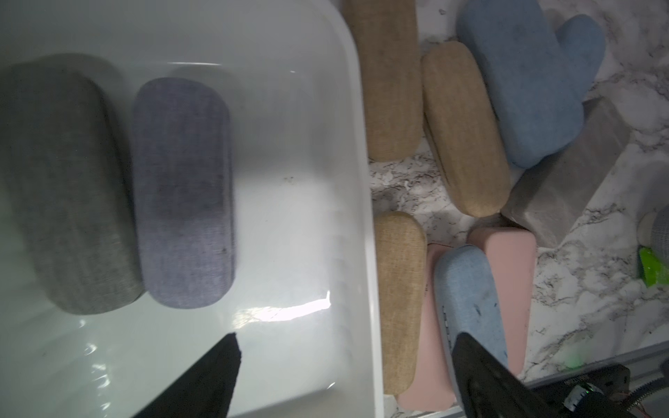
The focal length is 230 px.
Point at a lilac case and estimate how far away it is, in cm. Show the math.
Position in the image: (182, 195)
Endpoints: (178, 77), (186, 308)
Size in the image = √((186 − 178)² + (308 − 77)²) = 231 px
Physical size ≈ 15.4 cm
Depth = focal length × physical size ÷ size in the image = 230 × 15.4 ÷ 231 = 15.3 cm
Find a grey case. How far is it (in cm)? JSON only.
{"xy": [68, 187], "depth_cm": 14.8}
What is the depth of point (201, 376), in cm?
7.1
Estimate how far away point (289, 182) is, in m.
0.211
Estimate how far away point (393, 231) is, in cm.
19.7
